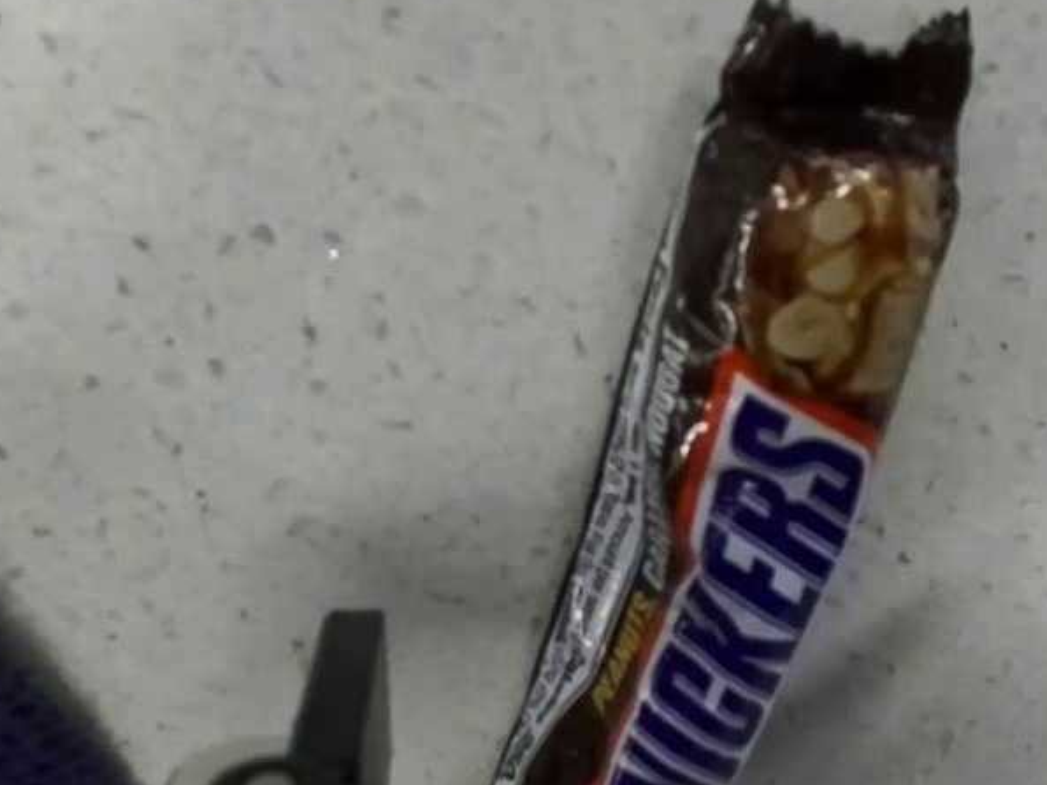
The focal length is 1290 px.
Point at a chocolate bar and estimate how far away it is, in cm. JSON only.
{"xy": [803, 244], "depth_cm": 13.7}
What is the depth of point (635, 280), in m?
0.168
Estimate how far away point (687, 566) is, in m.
0.155
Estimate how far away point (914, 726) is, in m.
0.206
